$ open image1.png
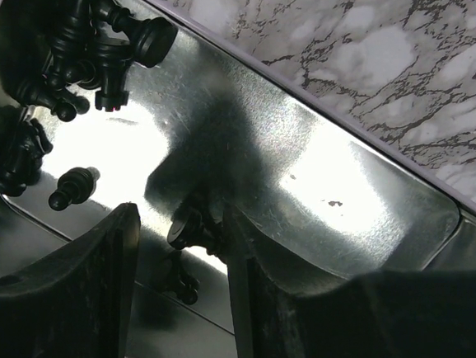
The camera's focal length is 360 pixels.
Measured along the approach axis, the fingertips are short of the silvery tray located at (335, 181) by 13 millimeters.
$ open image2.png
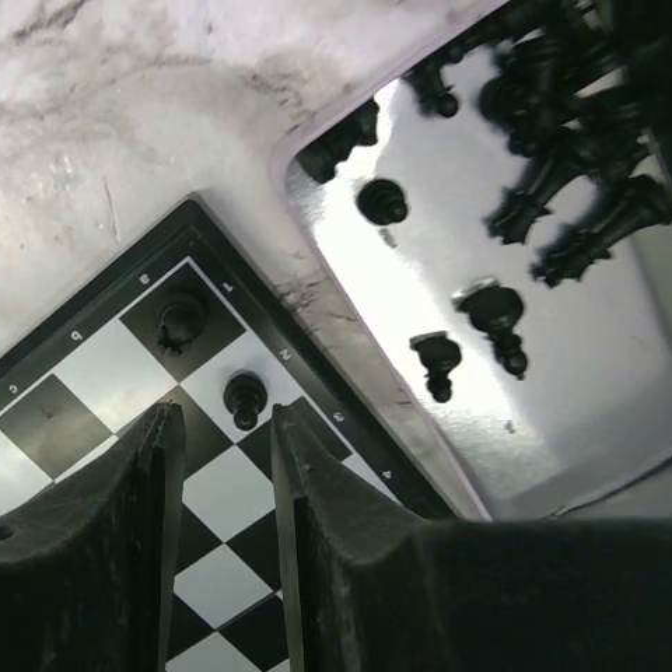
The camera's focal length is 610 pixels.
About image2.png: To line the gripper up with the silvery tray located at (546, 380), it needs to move 122 millimeters right.
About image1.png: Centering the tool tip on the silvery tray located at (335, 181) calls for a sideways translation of 68 millimeters right.
